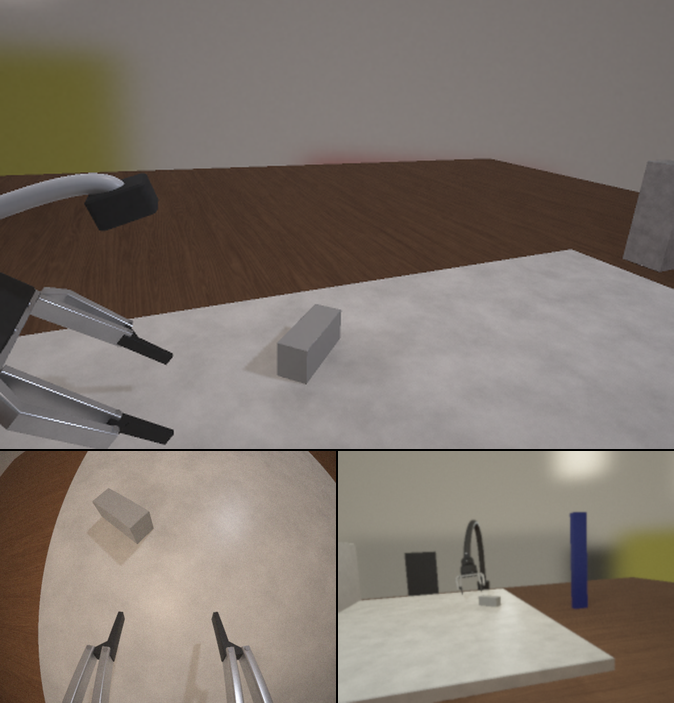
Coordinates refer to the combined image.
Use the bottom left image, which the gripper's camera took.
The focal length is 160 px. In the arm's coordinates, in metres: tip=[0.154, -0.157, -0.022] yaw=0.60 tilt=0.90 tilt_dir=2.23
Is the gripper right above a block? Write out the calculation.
Block: at (124, 515)
Spot straight below the gripper: (170, 618)
Offset right in the picture ~ -0.057 m
Offset up in the picture ~ 0.127 m
Picture right, in the arm's axes = (cos(yaw), sin(yaw)) = (cos(0.60), sin(0.60)) = (0.825, 0.565)
Picture up, in the arm's axes = (-sin(yaw), cos(yaw)) = (-0.565, 0.825)
Move = offset right * picture right + offset up * picture up = -0.057 * (0.825, 0.565) + 0.127 * (-0.565, 0.825) = (-0.119, 0.073) m
Target = tip + move = (0.154, -0.157) + (-0.119, 0.073) = (0.035, -0.084) m
Distance to move = sqrt((-0.119)**2 + 0.073**2) = 0.140 m
Lined up (within 0.02 m)? 0.140 >= 0.02, so no
